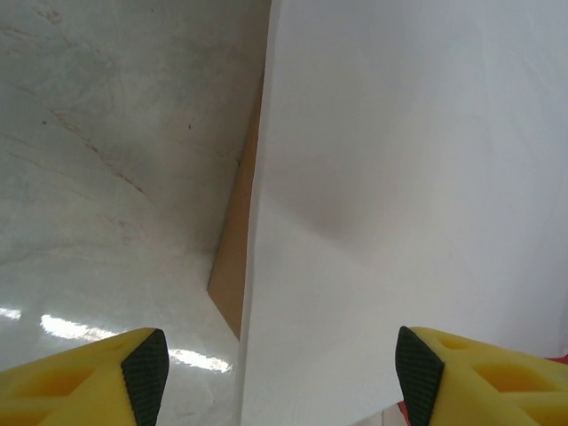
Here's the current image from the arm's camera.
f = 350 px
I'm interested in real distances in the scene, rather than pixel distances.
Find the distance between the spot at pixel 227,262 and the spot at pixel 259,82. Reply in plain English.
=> That's roughly 7.5 centimeters.
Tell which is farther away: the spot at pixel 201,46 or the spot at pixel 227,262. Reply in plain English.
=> The spot at pixel 227,262 is deeper.
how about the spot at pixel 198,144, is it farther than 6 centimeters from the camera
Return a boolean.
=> True
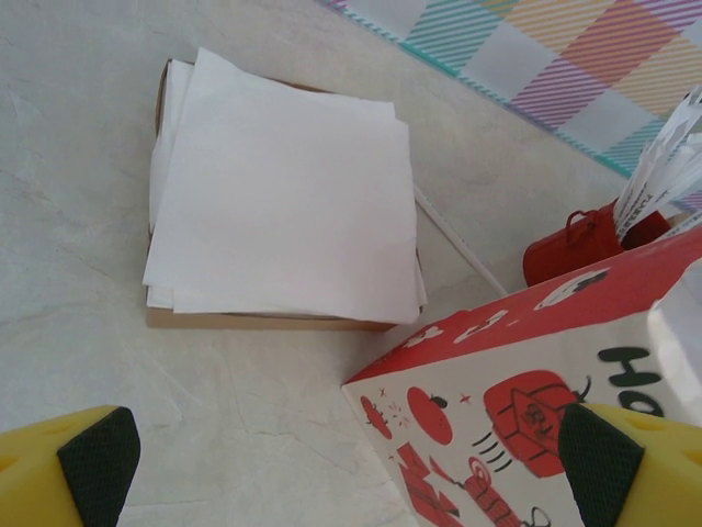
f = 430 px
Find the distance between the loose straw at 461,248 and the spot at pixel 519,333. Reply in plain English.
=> That's roughly 27.2 centimeters.
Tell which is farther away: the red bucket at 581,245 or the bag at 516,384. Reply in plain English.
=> The red bucket is deeper.
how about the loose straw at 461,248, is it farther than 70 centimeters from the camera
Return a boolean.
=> False
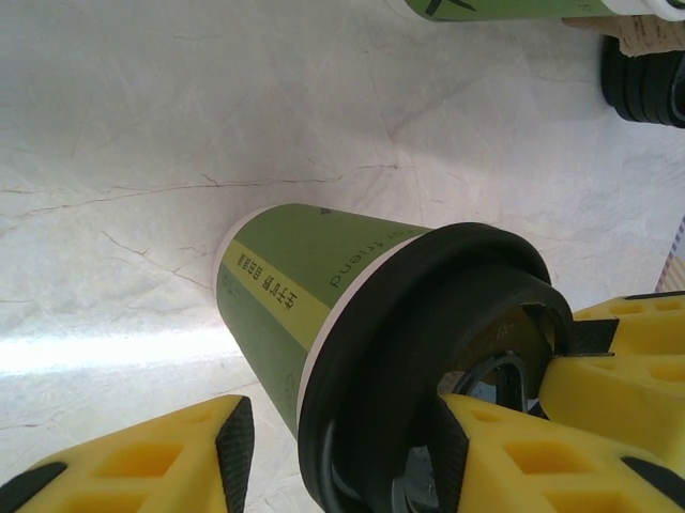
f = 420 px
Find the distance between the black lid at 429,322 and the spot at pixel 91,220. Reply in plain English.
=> That's roughly 12.5 centimeters.
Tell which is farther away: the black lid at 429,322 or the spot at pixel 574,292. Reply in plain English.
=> The spot at pixel 574,292 is deeper.
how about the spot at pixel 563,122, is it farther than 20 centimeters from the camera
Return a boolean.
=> True
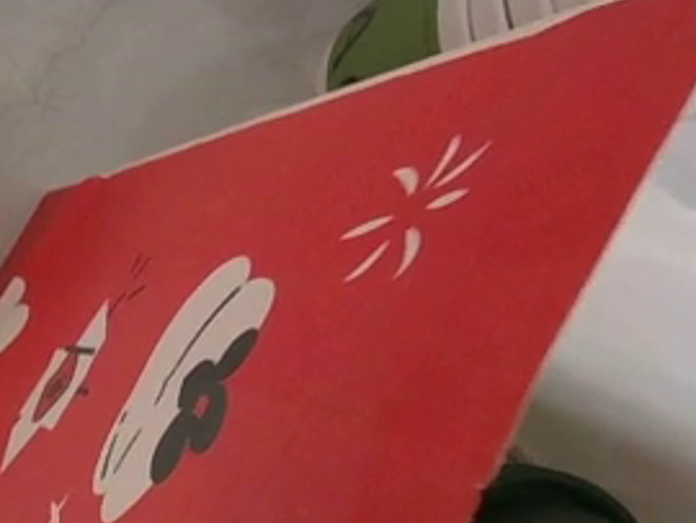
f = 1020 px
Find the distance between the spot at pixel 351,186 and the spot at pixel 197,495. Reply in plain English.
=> That's roughly 4.5 centimeters.
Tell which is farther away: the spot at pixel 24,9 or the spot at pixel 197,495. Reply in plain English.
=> The spot at pixel 24,9 is deeper.
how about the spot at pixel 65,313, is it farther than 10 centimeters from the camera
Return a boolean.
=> True
